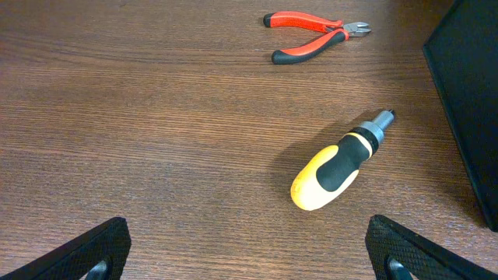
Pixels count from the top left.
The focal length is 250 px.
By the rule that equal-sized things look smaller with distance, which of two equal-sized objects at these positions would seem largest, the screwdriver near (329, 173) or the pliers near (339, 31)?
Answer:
the screwdriver
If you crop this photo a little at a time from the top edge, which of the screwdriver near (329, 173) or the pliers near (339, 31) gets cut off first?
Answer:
the pliers
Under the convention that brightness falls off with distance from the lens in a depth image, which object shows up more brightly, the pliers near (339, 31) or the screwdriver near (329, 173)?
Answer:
the screwdriver
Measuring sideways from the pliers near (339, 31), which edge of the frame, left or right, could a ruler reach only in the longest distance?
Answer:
left
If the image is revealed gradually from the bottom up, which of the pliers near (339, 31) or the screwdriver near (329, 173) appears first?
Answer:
the screwdriver
